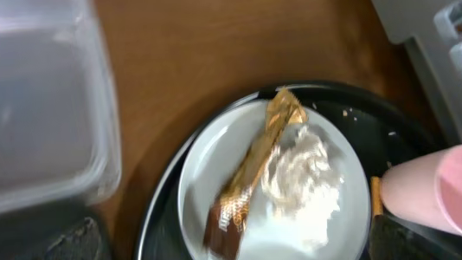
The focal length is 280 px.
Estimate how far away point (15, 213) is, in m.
0.24
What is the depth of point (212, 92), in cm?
29.9
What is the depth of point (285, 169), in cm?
24.7
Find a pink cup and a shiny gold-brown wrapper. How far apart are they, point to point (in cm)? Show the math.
Pink cup: pixel (429, 202), depth ≈ 23.1 cm
Shiny gold-brown wrapper: pixel (225, 227), depth ≈ 23.5 cm
Gap across the image ≈ 17.1 cm
Depth gap = 23.5 − 23.1 = 0.4 cm
Distance = √(gap across the image² + depth gap²) = √(17.1² + 0.4²) = 17.1 cm
